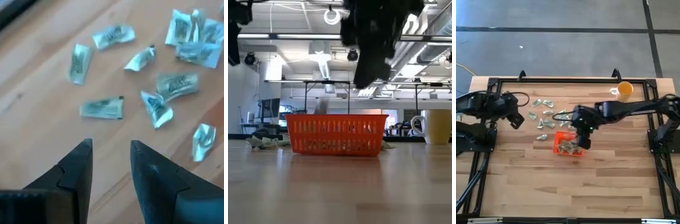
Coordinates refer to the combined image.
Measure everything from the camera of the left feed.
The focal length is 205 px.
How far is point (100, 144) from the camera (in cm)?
29.5
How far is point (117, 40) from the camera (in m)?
0.319
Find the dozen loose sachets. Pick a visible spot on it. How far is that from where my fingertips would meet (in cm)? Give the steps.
Where the fingertips would meet: at (114, 151), depth ≈ 11.0 cm
Dozen loose sachets: at (169, 85), depth ≈ 29.4 cm
Ahead = object depth - fingertip depth = 29.4 - 11.0 = 18.4 cm
Right of the fingertips ≈ 9.6 cm
Down from the fingertips ≈ -6.2 cm
Total distance = sqrt(ahead^2 + right^2 + down^2) = sqrt(18.4^2 + 9.6^2 + (-6.2)^2) = 21.7 cm
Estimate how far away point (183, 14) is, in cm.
31.4
